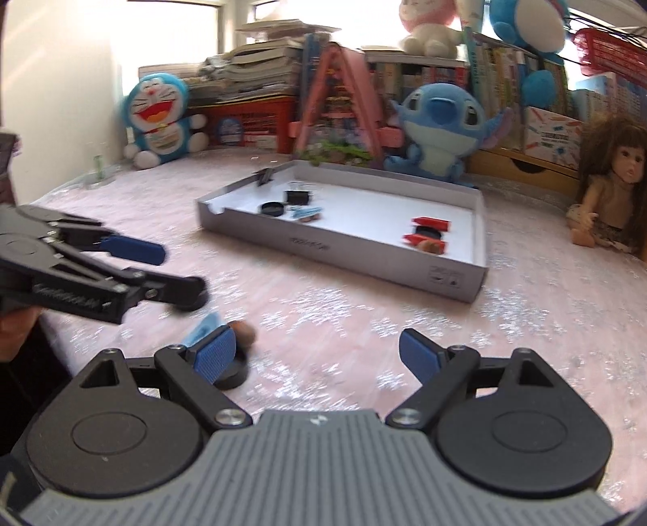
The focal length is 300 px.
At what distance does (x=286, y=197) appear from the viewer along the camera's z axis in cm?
38.9

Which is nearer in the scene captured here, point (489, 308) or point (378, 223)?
point (489, 308)

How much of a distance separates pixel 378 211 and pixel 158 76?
642 mm

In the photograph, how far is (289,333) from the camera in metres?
0.200

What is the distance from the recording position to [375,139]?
19.31 inches

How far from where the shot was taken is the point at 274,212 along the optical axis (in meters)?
0.357

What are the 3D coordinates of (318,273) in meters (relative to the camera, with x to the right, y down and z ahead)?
(-0.002, 0.014, 0.261)

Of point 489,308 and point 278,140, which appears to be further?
point 278,140

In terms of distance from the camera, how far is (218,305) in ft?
0.729

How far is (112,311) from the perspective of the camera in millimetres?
120

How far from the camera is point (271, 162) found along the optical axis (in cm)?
60.6

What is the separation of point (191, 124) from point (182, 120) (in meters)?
0.027

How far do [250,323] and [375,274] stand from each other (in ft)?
0.367

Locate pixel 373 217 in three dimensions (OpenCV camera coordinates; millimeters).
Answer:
(65, -49, 364)

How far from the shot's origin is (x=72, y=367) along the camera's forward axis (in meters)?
0.149

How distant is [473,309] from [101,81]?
33.75 inches

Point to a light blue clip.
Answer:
(204, 327)

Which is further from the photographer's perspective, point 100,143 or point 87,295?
point 100,143
